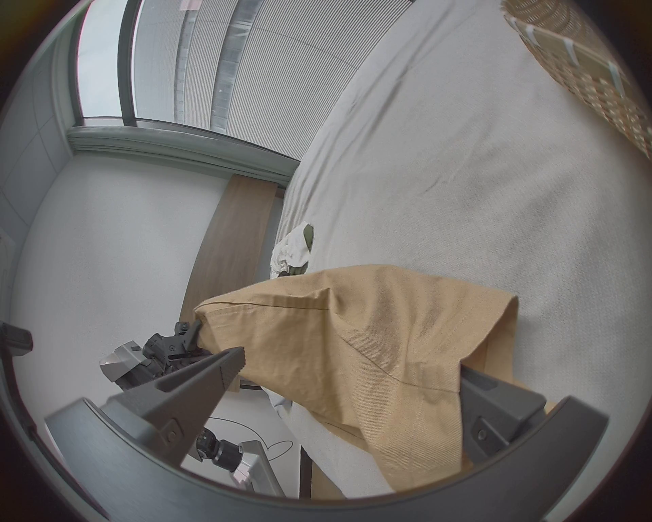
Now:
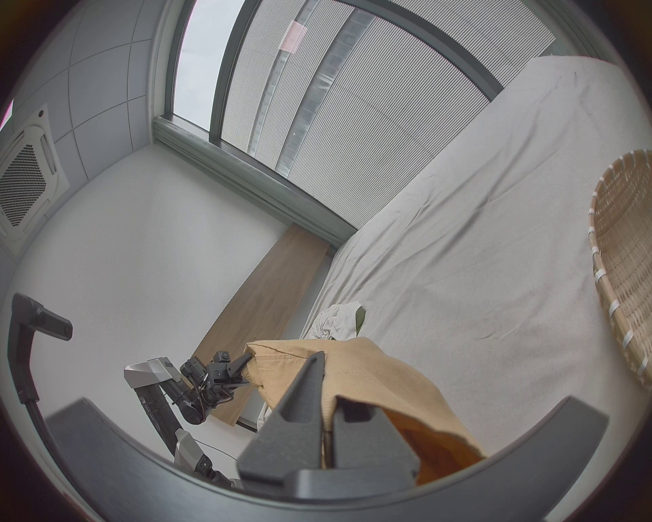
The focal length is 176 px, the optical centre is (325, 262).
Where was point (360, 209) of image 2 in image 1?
[301, 140]
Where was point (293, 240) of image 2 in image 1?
[238, 191]
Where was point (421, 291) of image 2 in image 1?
[356, 178]
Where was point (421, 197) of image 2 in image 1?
[349, 100]
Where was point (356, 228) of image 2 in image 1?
[298, 160]
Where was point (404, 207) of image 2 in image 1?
[336, 117]
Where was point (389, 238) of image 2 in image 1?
[325, 150]
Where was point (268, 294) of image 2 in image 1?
[226, 252]
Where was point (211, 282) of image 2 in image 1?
[168, 262]
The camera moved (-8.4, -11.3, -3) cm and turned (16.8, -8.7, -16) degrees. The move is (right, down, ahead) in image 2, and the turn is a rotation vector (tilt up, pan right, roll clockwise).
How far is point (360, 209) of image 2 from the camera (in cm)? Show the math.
Same point in image 1: (301, 140)
Lens distortion: too large to triangulate
Depth by eye ≈ 135.2 cm
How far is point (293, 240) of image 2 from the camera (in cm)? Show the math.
Same point in image 1: (238, 191)
Lens distortion: too large to triangulate
Depth by eye ≈ 145.9 cm
